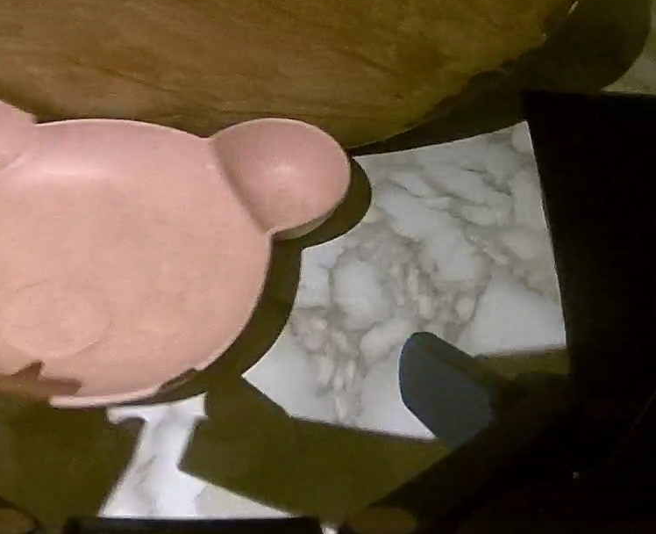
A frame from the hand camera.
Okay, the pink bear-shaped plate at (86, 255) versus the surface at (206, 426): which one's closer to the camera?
The surface at (206, 426) is closer to the camera.
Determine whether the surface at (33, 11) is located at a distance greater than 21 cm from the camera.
Yes.
